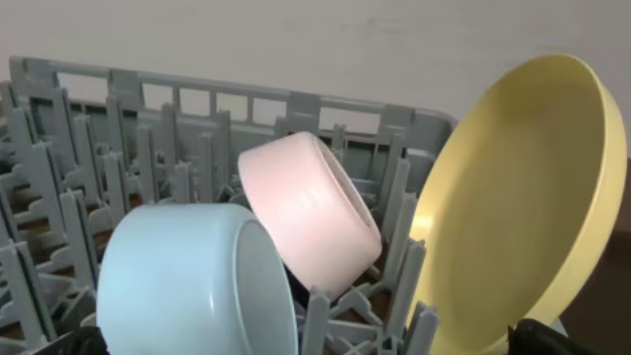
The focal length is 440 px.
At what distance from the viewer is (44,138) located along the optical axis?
0.46 metres

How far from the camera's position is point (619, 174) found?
18.3 centimetres

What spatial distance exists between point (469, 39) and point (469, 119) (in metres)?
0.29

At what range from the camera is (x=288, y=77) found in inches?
23.02

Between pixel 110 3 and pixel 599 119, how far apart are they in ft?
1.79

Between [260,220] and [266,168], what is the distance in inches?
1.48

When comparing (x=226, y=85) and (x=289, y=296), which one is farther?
(x=226, y=85)

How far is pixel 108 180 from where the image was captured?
318 mm

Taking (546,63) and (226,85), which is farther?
(226,85)

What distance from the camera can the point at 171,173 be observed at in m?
0.44

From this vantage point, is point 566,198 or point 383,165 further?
point 383,165

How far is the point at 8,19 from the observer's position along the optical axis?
54.3 cm

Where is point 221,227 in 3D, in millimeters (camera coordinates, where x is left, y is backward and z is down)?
(41, -186, 21)

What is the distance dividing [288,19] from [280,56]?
48 mm

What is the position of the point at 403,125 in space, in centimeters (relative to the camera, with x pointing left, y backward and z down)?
(-8.7, -43.9, -5.2)

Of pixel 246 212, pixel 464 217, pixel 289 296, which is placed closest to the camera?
pixel 246 212

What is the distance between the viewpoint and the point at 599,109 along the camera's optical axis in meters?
0.20

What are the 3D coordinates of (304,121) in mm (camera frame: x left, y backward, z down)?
(12, -442, -56)

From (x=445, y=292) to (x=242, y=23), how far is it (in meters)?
0.41

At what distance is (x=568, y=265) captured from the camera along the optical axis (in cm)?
17.6

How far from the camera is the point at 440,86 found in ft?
1.95

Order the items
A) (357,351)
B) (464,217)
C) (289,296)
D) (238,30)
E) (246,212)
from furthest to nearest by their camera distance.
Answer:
(238,30) > (464,217) > (357,351) > (289,296) > (246,212)

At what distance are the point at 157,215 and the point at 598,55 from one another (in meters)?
0.61
